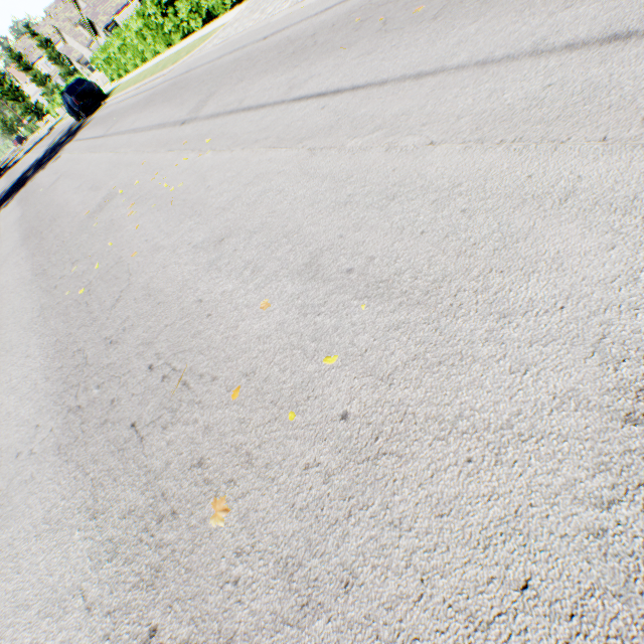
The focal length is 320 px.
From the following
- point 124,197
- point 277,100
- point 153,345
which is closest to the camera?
point 153,345

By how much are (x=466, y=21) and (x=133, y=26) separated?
72.2 feet

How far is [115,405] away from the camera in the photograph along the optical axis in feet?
8.07

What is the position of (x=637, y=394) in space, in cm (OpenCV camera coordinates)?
(105, 24, 108)

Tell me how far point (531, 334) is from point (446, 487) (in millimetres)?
705

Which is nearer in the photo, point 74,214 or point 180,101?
point 74,214

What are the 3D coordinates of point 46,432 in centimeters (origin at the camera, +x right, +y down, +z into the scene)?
(-233, 93, 273)

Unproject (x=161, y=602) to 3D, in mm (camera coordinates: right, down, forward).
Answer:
(-735, 1284, 1476)

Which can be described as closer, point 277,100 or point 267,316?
point 267,316

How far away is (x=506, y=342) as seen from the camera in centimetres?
136

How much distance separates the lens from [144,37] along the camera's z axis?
1759 cm

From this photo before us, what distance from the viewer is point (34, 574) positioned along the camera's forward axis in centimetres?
194

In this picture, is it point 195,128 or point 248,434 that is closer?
point 248,434

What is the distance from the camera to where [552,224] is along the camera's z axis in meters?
1.54

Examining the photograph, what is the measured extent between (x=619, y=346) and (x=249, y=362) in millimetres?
1757

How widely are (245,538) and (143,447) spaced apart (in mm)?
1020

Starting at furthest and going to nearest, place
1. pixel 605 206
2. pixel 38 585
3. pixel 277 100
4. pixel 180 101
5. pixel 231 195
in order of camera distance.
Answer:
pixel 180 101
pixel 277 100
pixel 231 195
pixel 38 585
pixel 605 206

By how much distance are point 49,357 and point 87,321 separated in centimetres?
55

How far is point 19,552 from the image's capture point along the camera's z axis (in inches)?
82.7

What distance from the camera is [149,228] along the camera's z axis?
13.6ft

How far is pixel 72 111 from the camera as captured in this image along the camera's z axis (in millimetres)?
20719

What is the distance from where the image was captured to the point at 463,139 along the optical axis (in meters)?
2.16

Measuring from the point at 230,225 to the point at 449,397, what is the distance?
257cm
